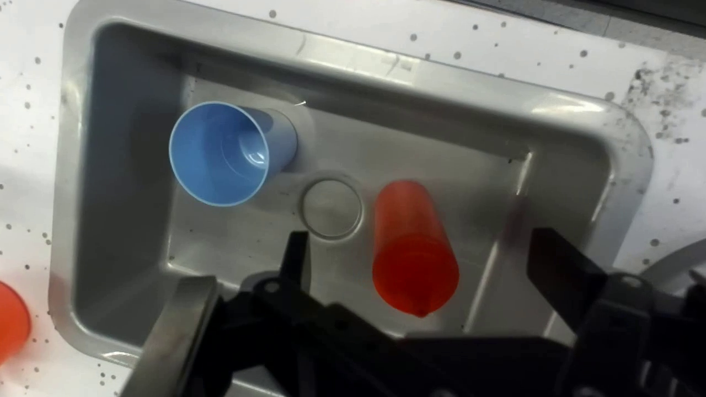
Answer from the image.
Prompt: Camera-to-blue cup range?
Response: about 223 mm

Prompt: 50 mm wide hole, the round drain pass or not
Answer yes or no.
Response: yes

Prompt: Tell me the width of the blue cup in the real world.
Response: about 58 mm

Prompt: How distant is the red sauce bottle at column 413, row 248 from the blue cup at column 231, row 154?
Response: about 125 mm

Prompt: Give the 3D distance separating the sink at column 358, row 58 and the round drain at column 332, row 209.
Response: about 104 mm

